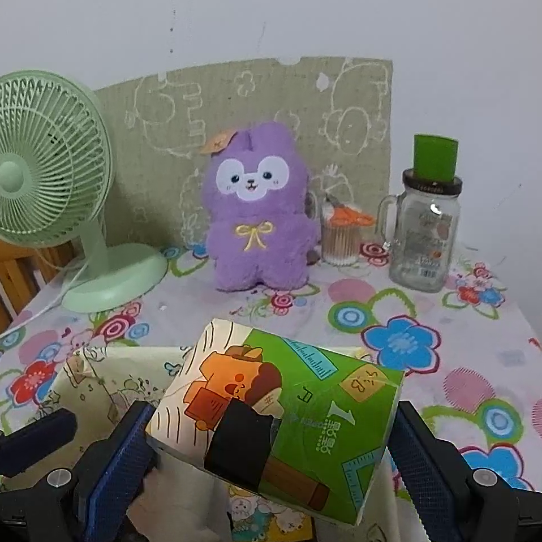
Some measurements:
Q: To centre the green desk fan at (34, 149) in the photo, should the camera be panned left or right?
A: left
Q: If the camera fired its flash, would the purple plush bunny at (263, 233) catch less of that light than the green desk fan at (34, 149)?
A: yes
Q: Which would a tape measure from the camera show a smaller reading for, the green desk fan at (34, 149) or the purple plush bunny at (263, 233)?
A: the green desk fan
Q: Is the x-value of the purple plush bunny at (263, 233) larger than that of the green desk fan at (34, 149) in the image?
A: yes
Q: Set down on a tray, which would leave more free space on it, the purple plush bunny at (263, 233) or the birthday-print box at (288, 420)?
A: the birthday-print box
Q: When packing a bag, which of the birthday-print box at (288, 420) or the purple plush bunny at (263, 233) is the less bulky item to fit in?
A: the birthday-print box
